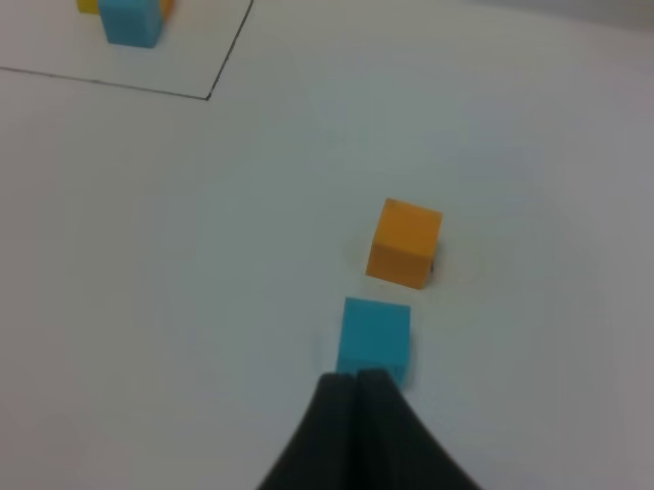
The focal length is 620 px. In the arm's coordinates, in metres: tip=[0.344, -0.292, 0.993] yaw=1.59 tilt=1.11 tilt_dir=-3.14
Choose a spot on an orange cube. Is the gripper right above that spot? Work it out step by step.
Orange cube: pixel (405, 240)
Where the gripper would land: below the picture
Gap right in the picture ≈ 0.062 m
Gap up in the picture ≈ 0.208 m
Picture right, in the arm's axes = (cos(yaw), sin(yaw)) = (cos(1.59), sin(1.59)) = (-0.019, 1.000)
Picture up, in the arm's axes = (-sin(yaw), cos(yaw)) = (-1.000, -0.019)
Move = gap right × picture right + gap up × picture up = 0.062 × (-0.019, 1.000) + 0.208 × (-1.000, -0.019) = (-0.209, 0.058) m
Target = tip + move = (0.344, -0.292) + (-0.209, 0.058) = (0.135, -0.234) m
Length of the move = √((-0.209)² + 0.058²) = 0.217 m
Lined up (within 0.02 m)? 0.217 ≥ 0.02, so no
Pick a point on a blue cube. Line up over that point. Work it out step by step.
Blue cube: pixel (375, 336)
Where the gripper would land: below the picture
Gap right in the picture ≈ 0.040 m
Gap up in the picture ≈ 0.138 m
Picture right, in the arm's axes = (cos(yaw), sin(yaw)) = (cos(1.59), sin(1.59)) = (-0.019, 1.000)
Picture up, in the arm's axes = (-sin(yaw), cos(yaw)) = (-1.000, -0.019)
Move = gap right × picture right + gap up × picture up = 0.040 × (-0.019, 1.000) + 0.138 × (-1.000, -0.019) = (-0.139, 0.037) m
Target = tip + move = (0.344, -0.292) + (-0.139, 0.037) = (0.205, -0.255) m
Length of the move = √((-0.139)² + 0.037²) = 0.144 m
Lined up before moving (within 0.02 m)? 0.144 ≥ 0.02, so no
